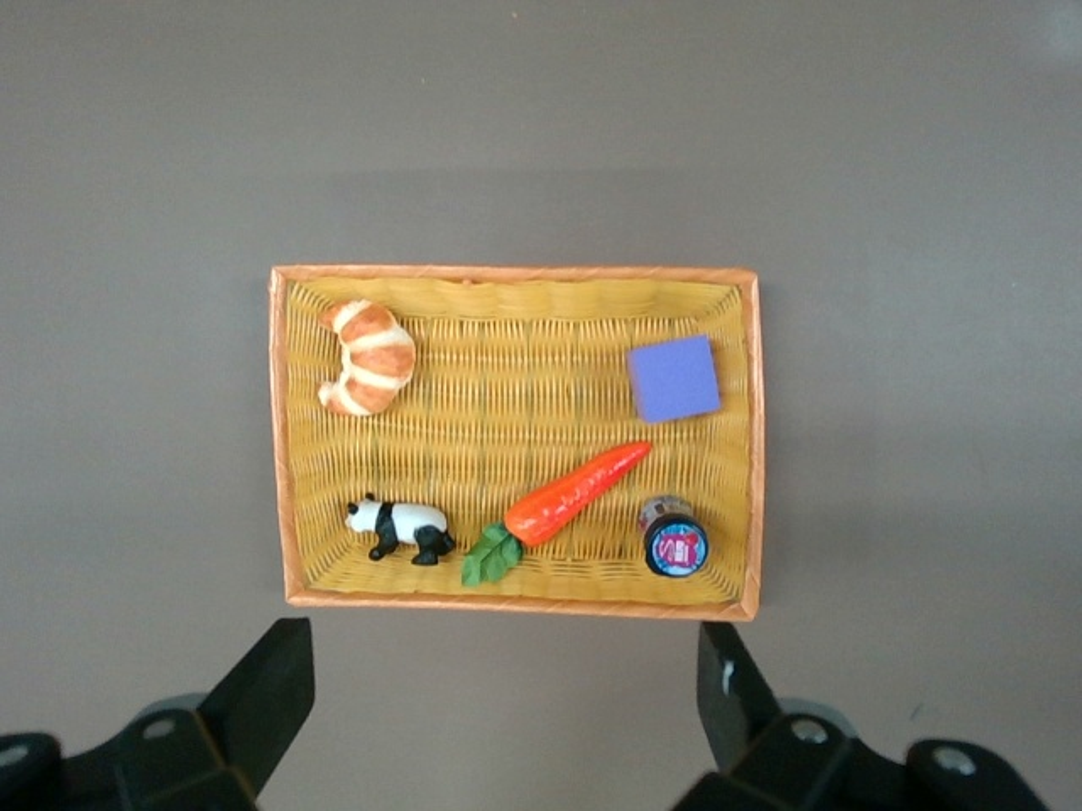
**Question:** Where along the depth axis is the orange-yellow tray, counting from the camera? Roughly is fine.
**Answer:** 523 millimeters from the camera.

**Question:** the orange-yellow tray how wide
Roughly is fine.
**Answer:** 279 millimeters

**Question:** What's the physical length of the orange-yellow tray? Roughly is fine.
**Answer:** Roughly 399 millimeters.

